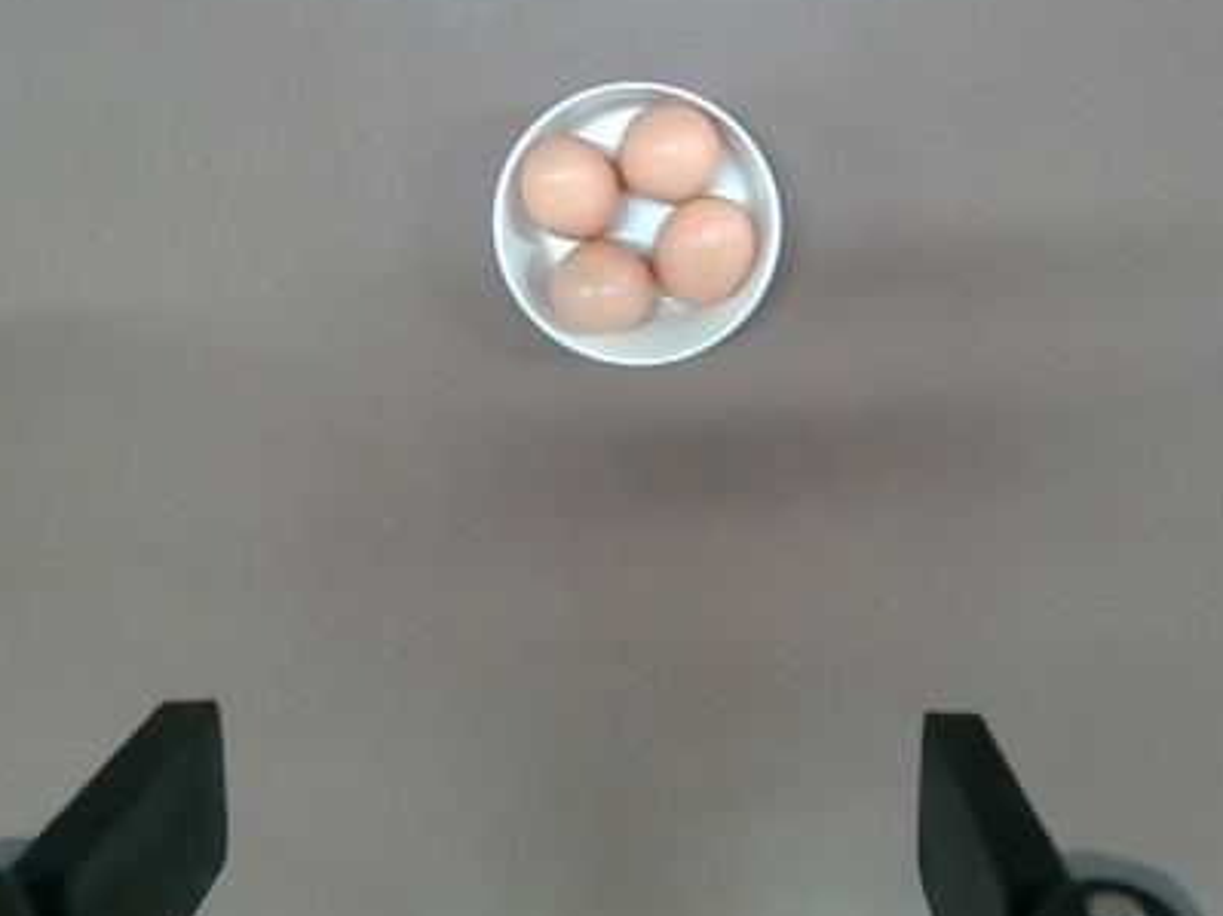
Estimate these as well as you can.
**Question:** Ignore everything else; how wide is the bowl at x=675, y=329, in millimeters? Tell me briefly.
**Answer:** Approximately 120 millimetres.

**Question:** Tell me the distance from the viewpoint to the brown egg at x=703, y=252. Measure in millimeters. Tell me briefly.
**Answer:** 490 millimetres from the camera.

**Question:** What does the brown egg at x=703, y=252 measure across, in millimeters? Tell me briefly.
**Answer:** 41 millimetres or so.

